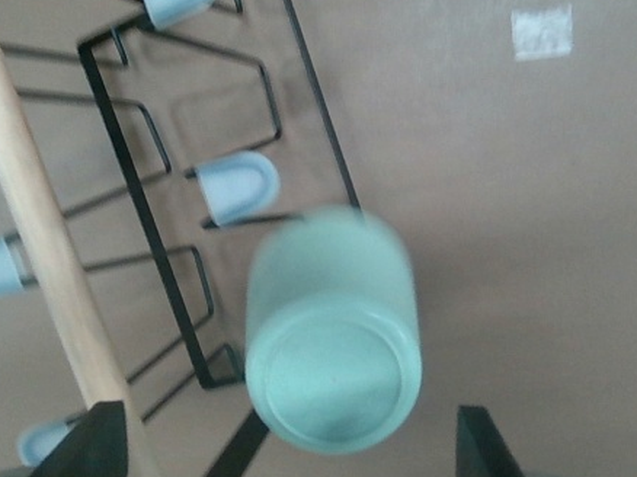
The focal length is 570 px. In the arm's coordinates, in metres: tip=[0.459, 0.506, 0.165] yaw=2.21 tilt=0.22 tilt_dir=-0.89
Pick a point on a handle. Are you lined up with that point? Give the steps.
Handle: pixel (34, 205)
Going straight down, the gripper lands at: (319, 379)
Gap right in the image ≈ -0.080 m
Gap up in the image ≈ 0.062 m
Image right, in the arm's axes = (cos(yaw), sin(yaw)) = (cos(2.21), sin(2.21)) = (-0.597, 0.803)
Image up, in the arm's axes = (-sin(yaw), cos(yaw)) = (-0.803, -0.597)
Move = gap right * image right + gap up * image up = -0.080 * (-0.597, 0.803) + 0.062 * (-0.803, -0.597) = (-0.002, -0.101) m
Goal = tip + move = (0.459, 0.506) + (-0.002, -0.101) = (0.457, 0.405) m
Distance to move = sqrt((-0.002)^2 + (-0.101)^2) = 0.101 m
Lined up (within 0.02 m)? 0.101 >= 0.02, so no
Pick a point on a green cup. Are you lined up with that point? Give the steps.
Green cup: pixel (332, 336)
Going straight down, the gripper lands at: (319, 379)
Gap right in the image ≈ 0.004 m
Gap up in the image ≈ 0.014 m
Image right, in the arm's axes = (cos(yaw), sin(yaw)) = (cos(2.21), sin(2.21)) = (-0.597, 0.803)
Image up, in the arm's axes = (-sin(yaw), cos(yaw)) = (-0.803, -0.597)
Move = gap right * image right + gap up * image up = 0.004 * (-0.597, 0.803) + 0.014 * (-0.803, -0.597) = (-0.014, -0.005) m
Goal = tip + move = (0.459, 0.506) + (-0.014, -0.005) = (0.445, 0.501) m
Distance to move = sqrt((-0.014)^2 + (-0.005)^2) = 0.015 m
Lined up (within 0.02 m)? 0.015 < 0.02, so yes
